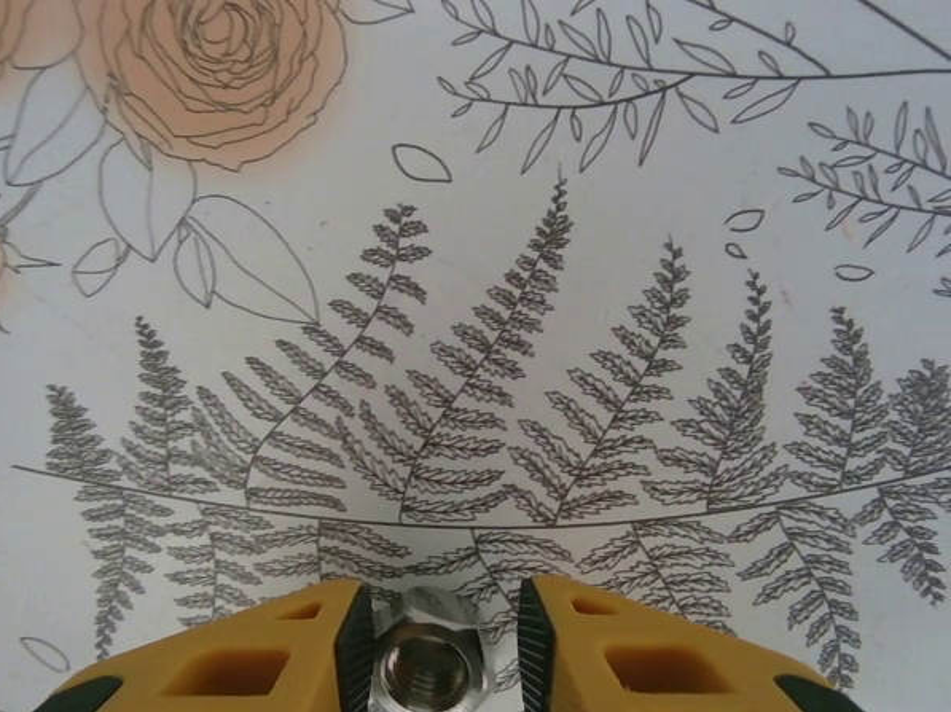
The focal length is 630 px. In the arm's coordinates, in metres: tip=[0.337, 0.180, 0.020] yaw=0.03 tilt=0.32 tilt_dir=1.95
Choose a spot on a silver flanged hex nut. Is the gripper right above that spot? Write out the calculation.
Silver flanged hex nut: pixel (432, 680)
Where the gripper would land: (450, 592)
Gap right in the image ≈ -0.002 m
Gap up in the image ≈ -0.014 m
Image right, in the arm's axes = (cos(yaw), sin(yaw)) = (cos(0.03), sin(0.03)) = (1.000, 0.030)
Image up, in the arm's axes = (-sin(yaw), cos(yaw)) = (-0.030, 1.000)
Move = gap right × image right + gap up × image up = -0.002 × (1.000, 0.030) + (-0.014) × (-0.030, 1.000) = (-0.002, -0.014) m
New position = tip + move = (0.337, 0.180) + (-0.002, -0.014) = (0.335, 0.166) m
Distance to move = √((-0.002)² + (-0.014)²) = 0.014 m
Lined up (within 0.02 m)? 0.014 < 0.02, so yes
